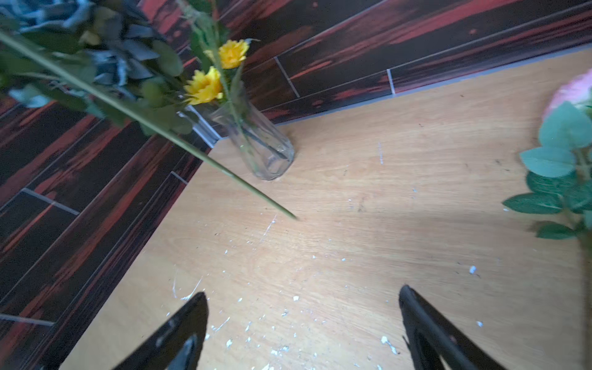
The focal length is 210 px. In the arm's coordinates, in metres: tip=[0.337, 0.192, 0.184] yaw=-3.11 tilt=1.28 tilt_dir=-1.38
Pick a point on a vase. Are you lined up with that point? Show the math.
Vase: at (266, 149)
Where the gripper would land, going straight down: (386, 356)
Gap right in the picture ≈ -0.137 m
Gap up in the picture ≈ 0.314 m
Picture right, in the arm's axes = (cos(yaw), sin(yaw)) = (cos(-3.11), sin(-3.11)) = (-1.000, -0.032)
Picture up, in the arm's axes = (-sin(yaw), cos(yaw)) = (0.032, -1.000)
Move = gap right × picture right + gap up × picture up = -0.137 × (-1.000, -0.032) + 0.314 × (0.032, -1.000) = (0.147, -0.310) m
New position = tip + move = (0.337, 0.192) + (0.147, -0.310) = (0.484, -0.118) m
Distance to move = √(0.147² + (-0.310)²) = 0.343 m
Lined up (within 0.02 m)? 0.343 ≥ 0.02, so no
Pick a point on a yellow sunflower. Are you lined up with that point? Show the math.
Yellow sunflower: at (204, 88)
Where the gripper would land, going straight down: (386, 356)
Gap right in the picture ≈ -0.159 m
Gap up in the picture ≈ 0.314 m
Picture right, in the arm's axes = (cos(yaw), sin(yaw)) = (cos(-3.11), sin(-3.11)) = (-1.000, -0.032)
Picture up, in the arm's axes = (-sin(yaw), cos(yaw)) = (0.032, -1.000)
Move = gap right × picture right + gap up × picture up = -0.159 × (-1.000, -0.032) + 0.314 × (0.032, -1.000) = (0.169, -0.309) m
New position = tip + move = (0.337, 0.192) + (0.169, -0.309) = (0.506, -0.117) m
Distance to move = √(0.169² + (-0.309)²) = 0.352 m
Lined up (within 0.02 m)? 0.352 ≥ 0.02, so no
